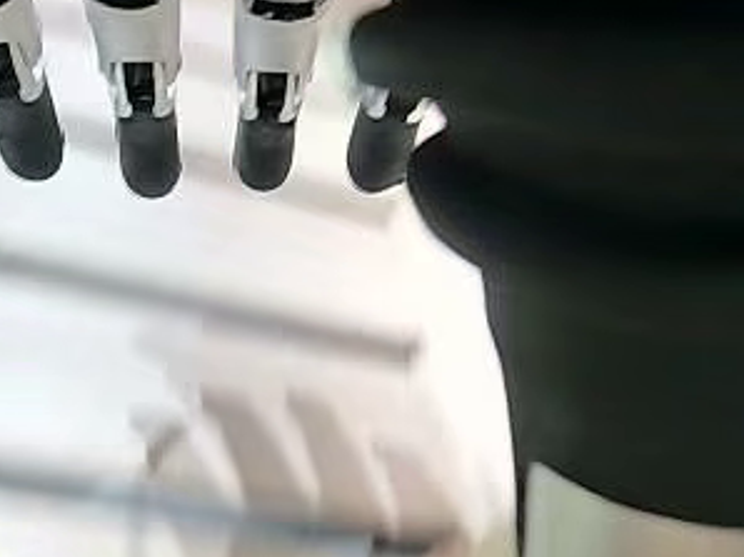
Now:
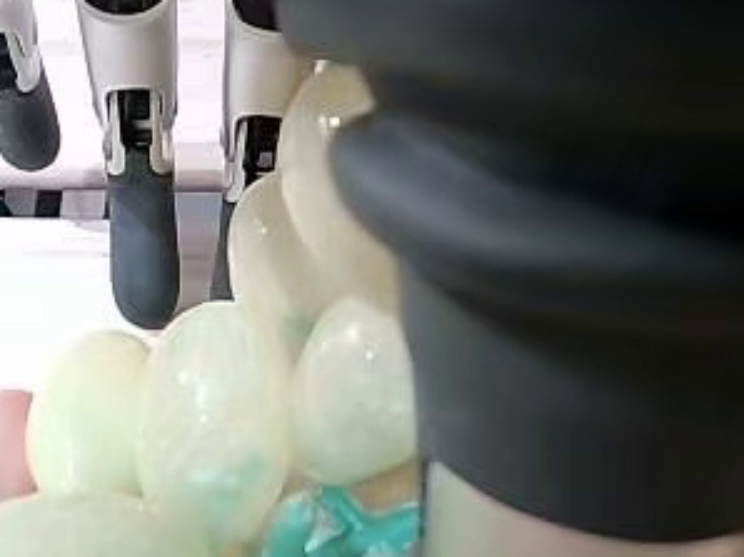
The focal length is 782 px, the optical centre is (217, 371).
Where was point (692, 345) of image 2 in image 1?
on the gripper
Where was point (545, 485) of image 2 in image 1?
on the gripper
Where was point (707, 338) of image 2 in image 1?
on the gripper
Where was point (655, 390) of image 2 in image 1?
on the gripper
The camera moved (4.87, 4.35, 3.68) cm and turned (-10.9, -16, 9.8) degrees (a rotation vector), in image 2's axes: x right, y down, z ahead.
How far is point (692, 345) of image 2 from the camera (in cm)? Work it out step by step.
Match in image 1: it moves with the camera, so can't triangulate
Depth ~ 5.1 cm
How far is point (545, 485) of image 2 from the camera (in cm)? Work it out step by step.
Match in image 1: it moves with the camera, so can't triangulate
Depth ~ 6.0 cm
